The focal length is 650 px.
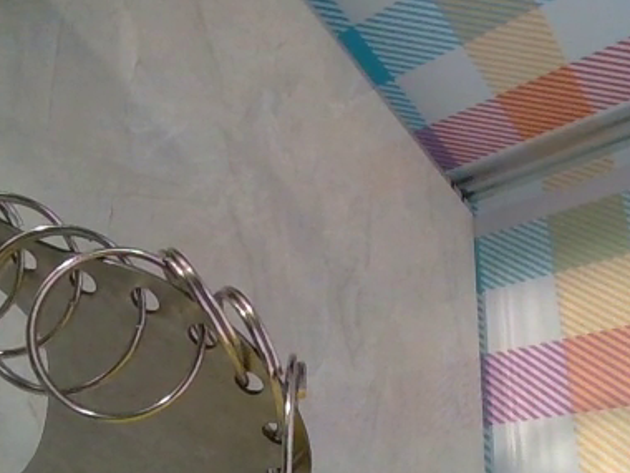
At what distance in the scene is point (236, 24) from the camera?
0.517 meters

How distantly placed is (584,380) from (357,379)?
307 mm

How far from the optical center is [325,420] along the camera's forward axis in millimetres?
451

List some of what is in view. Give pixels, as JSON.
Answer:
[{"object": "keyring", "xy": [150, 458]}]

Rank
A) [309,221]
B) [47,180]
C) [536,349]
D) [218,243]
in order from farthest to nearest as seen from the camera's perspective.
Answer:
[536,349]
[309,221]
[218,243]
[47,180]

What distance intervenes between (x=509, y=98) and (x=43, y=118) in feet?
2.033

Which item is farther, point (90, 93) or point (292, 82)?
point (292, 82)

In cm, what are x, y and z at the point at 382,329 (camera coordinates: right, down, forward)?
(5.7, 8.0, 55.8)

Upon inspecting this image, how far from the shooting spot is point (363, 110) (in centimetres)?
66.7

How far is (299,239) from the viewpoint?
494mm

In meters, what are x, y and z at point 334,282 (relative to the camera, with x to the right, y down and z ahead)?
(0.014, 0.037, 0.517)

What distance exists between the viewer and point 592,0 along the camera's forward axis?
704 millimetres

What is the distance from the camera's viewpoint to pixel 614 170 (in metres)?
0.810

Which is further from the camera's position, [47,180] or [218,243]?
[218,243]

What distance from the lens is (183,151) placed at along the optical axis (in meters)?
0.416

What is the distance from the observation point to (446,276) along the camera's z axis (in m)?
0.715

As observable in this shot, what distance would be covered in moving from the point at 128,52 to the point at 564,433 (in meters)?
0.547

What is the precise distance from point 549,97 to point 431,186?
191mm
